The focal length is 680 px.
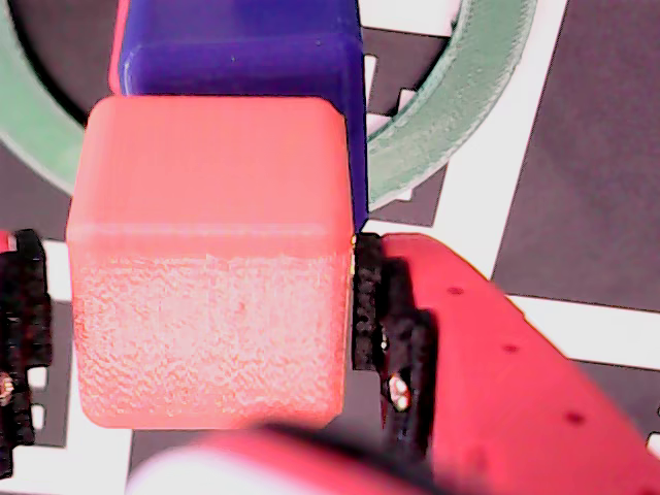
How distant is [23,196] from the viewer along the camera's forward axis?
0.123 metres

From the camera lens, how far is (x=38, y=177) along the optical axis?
12.2cm

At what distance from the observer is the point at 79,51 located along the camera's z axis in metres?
0.112

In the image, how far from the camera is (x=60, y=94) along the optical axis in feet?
0.379
